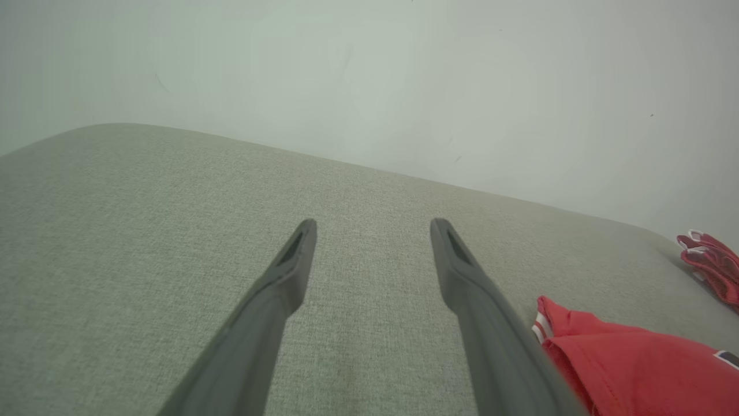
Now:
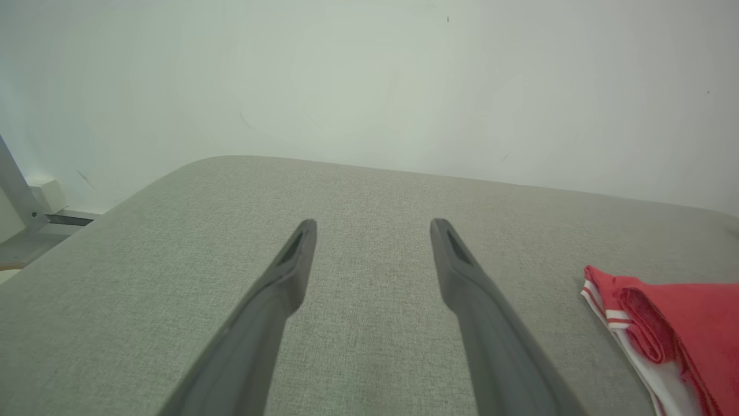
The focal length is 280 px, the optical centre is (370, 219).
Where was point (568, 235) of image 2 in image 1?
[519, 253]
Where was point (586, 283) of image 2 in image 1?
[539, 316]
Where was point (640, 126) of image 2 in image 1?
[587, 140]
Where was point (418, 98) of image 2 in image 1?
[372, 82]
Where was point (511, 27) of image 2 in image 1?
[477, 18]
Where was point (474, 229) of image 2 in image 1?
[420, 242]
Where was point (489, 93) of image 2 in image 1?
[448, 88]
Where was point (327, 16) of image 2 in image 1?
out of view
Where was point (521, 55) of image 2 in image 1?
[484, 50]
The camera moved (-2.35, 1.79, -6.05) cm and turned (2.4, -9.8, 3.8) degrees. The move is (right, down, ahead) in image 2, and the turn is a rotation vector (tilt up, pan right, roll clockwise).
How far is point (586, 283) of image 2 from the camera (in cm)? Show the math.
In image 1: (539, 316)
Lens distortion: small
Corrected for the turn = (539, 316) rotated by (-2.4, 9.8, -3.8) degrees = (624, 329)
Parallax in y = 329 - 283 = 46 px
Pixels from centre = 329 - 219 = 110 px
Depth = (focal length * move down - pixels from centre * move ahead) / parallax = (280 * 1.79 - 110 * (-6.05)) / 46 = (501.2 - (-665.5)) / 46 = 1166.7 / 46 = 25.4 cm
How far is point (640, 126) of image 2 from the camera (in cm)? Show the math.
In image 1: (587, 140)
Lens distortion: too large to triangulate
Estimated depth: about 58.2 cm
